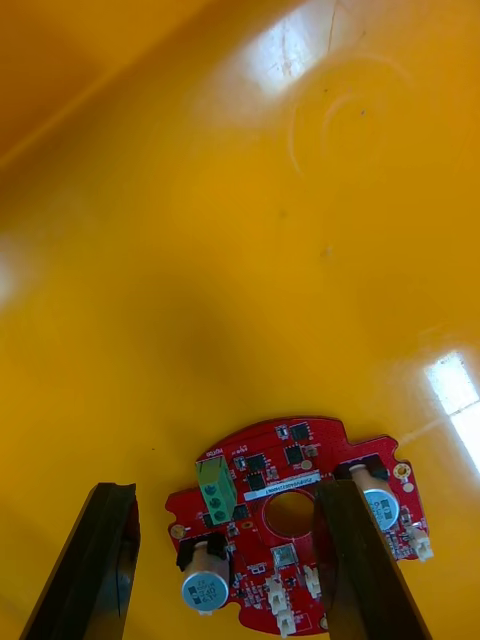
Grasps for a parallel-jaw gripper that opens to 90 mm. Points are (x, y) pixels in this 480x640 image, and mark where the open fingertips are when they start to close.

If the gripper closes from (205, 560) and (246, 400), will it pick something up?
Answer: No

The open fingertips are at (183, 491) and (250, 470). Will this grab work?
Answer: Yes

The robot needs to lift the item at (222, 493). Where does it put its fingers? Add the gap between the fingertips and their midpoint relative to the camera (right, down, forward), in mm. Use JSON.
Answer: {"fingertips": [[174, 496], [261, 468]], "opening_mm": 33, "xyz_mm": [-4, 60, 136]}

